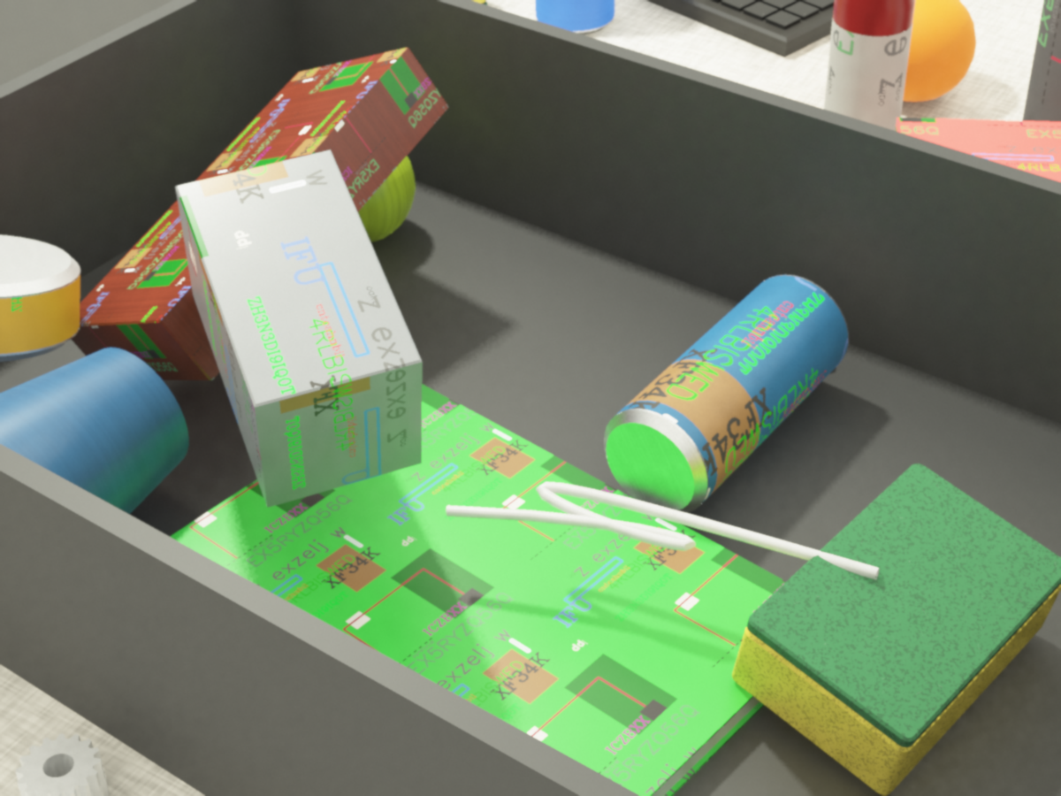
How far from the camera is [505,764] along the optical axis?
20.18 inches

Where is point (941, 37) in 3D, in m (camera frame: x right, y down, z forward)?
(0.242, -0.212, 1.025)

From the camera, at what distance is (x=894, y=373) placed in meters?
0.847

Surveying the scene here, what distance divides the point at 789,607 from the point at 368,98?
328mm

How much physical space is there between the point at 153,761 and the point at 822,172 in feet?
1.332

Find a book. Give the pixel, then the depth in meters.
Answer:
(515, 598), 0.709 meters

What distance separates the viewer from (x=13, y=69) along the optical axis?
1.251 m

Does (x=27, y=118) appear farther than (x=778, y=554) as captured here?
Yes

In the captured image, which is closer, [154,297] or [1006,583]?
[1006,583]

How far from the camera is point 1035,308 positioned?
790 millimetres

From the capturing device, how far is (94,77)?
881 mm

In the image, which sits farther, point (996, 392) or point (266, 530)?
point (996, 392)

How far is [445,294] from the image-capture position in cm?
90.6

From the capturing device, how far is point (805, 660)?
632 millimetres

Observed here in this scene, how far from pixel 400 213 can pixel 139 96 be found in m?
0.149

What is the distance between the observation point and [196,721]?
62.3cm

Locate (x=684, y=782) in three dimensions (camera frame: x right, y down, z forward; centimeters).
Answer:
(5.7, 14.3, 64.8)

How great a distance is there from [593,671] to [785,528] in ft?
0.426
